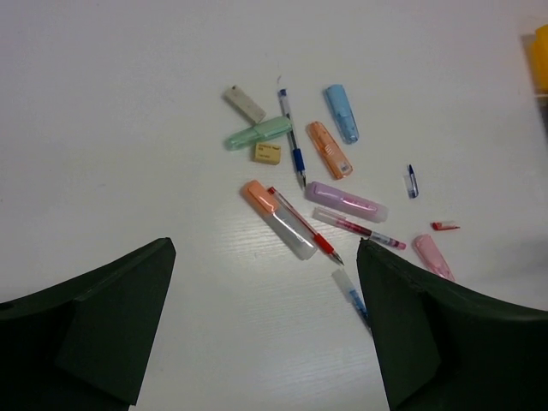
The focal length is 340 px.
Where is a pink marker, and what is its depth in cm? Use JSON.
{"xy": [322, 214], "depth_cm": 43.5}
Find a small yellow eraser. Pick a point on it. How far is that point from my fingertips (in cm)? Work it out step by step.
Where the fingertips would meet: pixel (262, 247), depth ≈ 14.9 cm
Small yellow eraser: pixel (267, 153), depth ≈ 41.6 cm
Forward = object depth - fingertip depth = 41.6 - 14.9 = 26.7 cm
Right of the fingertips ≈ -0.5 cm
Down from the fingertips ≈ -8.3 cm
Distance = √(forward² + right² + down²) = √(26.7² + (-0.5)² + (-8.3)²) = 28.0 cm
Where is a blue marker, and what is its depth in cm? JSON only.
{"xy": [297, 156], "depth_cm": 43.4}
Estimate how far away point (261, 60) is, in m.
0.449
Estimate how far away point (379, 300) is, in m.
0.118
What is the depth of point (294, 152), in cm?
43.5
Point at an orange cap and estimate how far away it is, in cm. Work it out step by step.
Location: (265, 205)
Edges: (245, 184), (273, 212)
Size in pixels = √((273 - 245)² + (212 - 184)²) = 40 px
Real size ≈ 4.8 cm
Depth = focal length × real size / size in pixels = 340 × 4.8 / 40 = 40.8 cm
